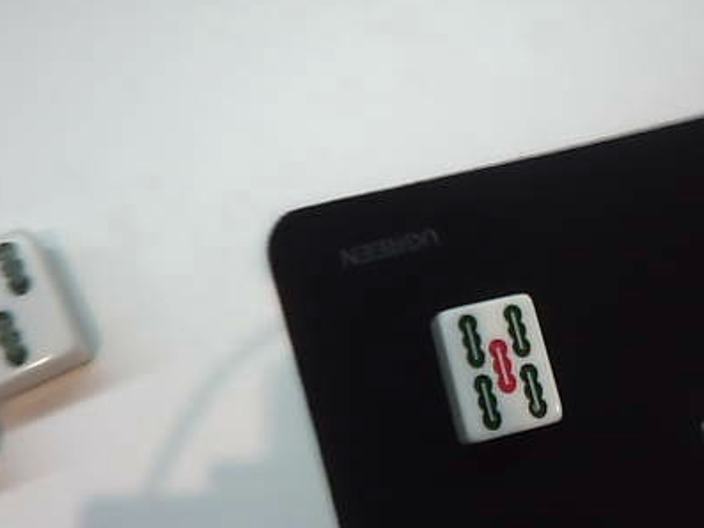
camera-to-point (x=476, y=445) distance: 27.1 cm
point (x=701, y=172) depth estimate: 30.6 cm
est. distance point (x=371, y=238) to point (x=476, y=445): 8.2 cm
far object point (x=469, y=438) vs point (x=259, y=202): point (x=259, y=202)
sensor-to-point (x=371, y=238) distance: 29.0 cm
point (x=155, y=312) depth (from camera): 28.1 cm
